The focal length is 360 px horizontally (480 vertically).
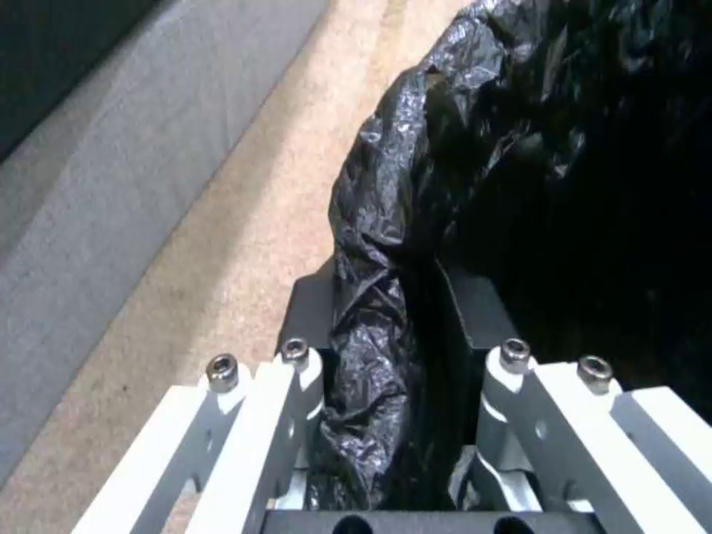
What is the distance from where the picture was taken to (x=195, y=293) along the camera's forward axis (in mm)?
372

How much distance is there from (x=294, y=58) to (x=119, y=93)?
0.245 meters

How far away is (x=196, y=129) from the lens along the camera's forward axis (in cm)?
44.1

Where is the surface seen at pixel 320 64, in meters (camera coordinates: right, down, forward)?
(-0.053, -0.215, 0.509)

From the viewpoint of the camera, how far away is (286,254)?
1.236 feet

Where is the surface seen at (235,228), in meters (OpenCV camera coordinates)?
(-0.135, -0.034, 0.399)

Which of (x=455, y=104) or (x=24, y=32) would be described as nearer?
(x=455, y=104)

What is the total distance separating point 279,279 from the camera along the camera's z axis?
364 millimetres

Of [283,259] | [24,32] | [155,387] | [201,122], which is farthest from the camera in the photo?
[201,122]

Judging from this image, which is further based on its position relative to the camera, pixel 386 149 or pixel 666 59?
pixel 666 59

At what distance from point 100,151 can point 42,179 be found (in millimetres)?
56

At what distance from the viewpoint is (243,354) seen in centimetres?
33.3

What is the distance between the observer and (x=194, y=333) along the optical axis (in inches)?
13.67

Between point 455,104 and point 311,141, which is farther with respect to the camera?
point 311,141

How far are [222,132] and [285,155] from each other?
0.096m

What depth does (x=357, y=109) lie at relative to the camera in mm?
464

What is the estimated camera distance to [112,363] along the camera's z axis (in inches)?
13.66

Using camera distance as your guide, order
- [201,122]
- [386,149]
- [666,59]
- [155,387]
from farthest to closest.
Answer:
[201,122], [155,387], [666,59], [386,149]

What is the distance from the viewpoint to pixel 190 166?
436mm

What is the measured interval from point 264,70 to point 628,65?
0.447 metres

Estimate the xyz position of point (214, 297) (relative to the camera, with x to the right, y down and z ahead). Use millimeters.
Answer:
(-144, 21, 366)

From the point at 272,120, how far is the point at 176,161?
0.395 feet

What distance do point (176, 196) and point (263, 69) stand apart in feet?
0.607
